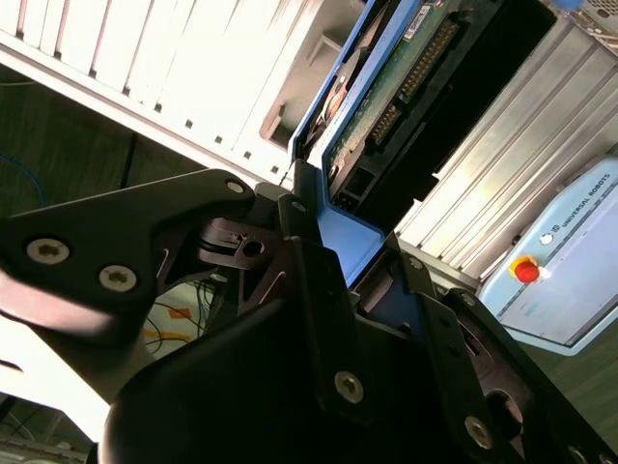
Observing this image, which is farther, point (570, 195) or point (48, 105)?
point (48, 105)

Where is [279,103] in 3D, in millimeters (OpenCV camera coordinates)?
(-33, -147, 448)

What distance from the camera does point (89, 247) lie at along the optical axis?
0.070 metres

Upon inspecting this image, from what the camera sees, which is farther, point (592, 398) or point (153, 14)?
point (592, 398)

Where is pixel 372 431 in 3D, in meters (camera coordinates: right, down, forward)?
(0.011, 0.036, 0.067)

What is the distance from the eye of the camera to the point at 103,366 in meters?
0.066

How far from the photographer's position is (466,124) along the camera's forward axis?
0.116 m

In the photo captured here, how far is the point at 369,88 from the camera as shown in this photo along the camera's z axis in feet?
0.482

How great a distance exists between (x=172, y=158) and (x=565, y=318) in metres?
1.228

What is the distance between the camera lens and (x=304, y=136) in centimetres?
23.1

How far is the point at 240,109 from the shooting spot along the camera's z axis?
1.508ft

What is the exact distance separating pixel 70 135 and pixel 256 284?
4.906 ft

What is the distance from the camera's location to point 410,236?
0.549 meters

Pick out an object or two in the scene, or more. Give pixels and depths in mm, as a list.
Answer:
- green circuit board (406, 72): 116 mm

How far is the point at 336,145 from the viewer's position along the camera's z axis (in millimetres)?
160

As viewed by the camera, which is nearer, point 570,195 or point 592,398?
point 570,195

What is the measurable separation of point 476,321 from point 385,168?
0.055 meters

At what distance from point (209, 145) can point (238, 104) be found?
6.5 centimetres
